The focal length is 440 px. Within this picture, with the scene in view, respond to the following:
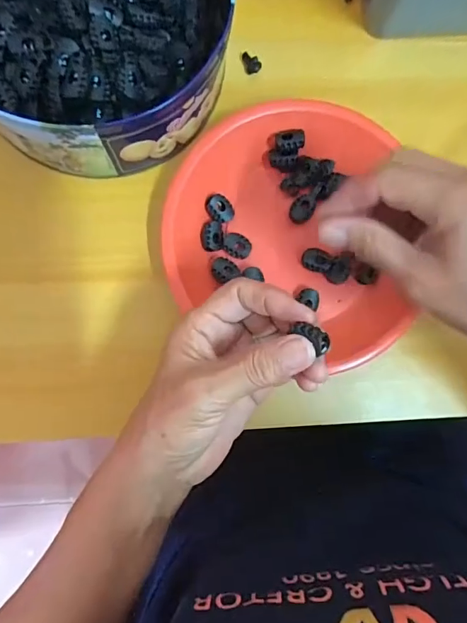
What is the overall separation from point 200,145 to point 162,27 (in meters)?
0.076

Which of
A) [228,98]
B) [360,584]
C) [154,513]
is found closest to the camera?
[360,584]

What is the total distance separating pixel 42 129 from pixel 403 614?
313mm

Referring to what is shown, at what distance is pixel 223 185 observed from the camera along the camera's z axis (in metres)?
0.330

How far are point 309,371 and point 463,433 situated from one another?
0.944 ft

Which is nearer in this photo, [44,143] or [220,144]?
[44,143]

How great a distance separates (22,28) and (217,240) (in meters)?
0.184

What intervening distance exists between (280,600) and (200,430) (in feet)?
0.293

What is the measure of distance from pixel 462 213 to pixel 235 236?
16.4 centimetres

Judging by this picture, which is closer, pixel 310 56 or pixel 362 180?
pixel 362 180

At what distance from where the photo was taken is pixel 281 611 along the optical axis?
208 mm

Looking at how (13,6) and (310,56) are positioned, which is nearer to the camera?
(13,6)

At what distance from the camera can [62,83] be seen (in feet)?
0.893

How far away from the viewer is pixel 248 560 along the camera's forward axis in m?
0.314

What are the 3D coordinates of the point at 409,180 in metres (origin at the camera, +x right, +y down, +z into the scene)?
(0.089, -0.066, 0.222)

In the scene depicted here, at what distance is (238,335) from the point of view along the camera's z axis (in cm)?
26.4

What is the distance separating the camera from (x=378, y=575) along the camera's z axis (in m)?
0.230

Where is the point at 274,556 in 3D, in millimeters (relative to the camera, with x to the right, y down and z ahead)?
(30, 177, 318)

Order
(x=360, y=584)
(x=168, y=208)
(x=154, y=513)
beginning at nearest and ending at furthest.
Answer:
(x=360, y=584), (x=154, y=513), (x=168, y=208)

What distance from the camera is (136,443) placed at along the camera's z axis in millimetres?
243

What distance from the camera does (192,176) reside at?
31.6cm

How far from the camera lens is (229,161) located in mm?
328

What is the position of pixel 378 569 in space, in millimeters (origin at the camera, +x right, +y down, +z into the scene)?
(78, 139, 238)
